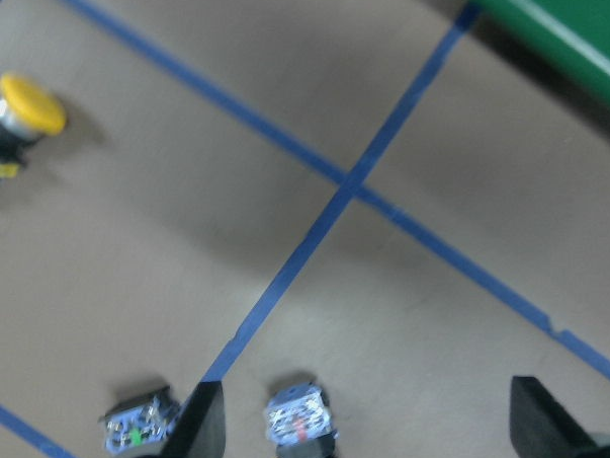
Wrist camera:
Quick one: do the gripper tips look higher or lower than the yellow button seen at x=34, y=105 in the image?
Lower
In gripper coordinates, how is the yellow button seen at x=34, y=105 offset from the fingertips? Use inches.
Left by 6.8 in; up by 4.3 in; forward by 4.3 in
